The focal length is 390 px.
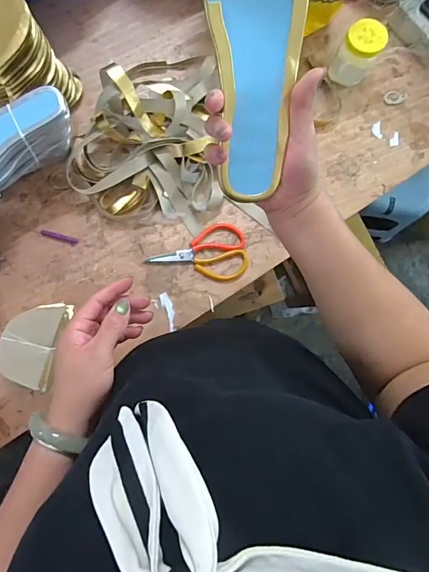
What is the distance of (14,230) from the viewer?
724 mm

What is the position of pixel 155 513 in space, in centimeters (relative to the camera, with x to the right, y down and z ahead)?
(-3.1, 11.2, 20.6)

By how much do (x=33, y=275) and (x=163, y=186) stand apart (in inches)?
11.88

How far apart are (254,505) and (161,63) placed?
0.827m

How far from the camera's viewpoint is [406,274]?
154.5cm

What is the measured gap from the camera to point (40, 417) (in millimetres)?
376

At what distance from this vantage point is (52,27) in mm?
748

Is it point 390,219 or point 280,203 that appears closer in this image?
point 280,203

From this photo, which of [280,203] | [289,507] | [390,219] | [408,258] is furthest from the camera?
[408,258]

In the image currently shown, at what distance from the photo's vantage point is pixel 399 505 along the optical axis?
192 millimetres

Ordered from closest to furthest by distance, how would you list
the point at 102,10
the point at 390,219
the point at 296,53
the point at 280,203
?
the point at 296,53 → the point at 280,203 → the point at 102,10 → the point at 390,219

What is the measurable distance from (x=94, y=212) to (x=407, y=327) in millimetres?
575

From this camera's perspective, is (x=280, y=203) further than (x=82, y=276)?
No

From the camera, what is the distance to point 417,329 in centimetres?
39.2

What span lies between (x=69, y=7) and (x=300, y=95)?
73.5cm

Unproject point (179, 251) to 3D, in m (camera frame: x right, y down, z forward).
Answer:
(-0.071, -0.071, 0.742)

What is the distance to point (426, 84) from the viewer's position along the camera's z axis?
816mm

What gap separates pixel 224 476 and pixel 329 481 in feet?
0.167

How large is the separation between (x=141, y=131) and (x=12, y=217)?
1.004ft

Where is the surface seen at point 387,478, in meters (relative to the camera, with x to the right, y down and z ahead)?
(0.079, 0.088, 0.202)

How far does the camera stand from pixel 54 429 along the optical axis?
361 mm

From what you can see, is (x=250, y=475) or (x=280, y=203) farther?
(x=280, y=203)

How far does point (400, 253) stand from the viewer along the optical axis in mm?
1504
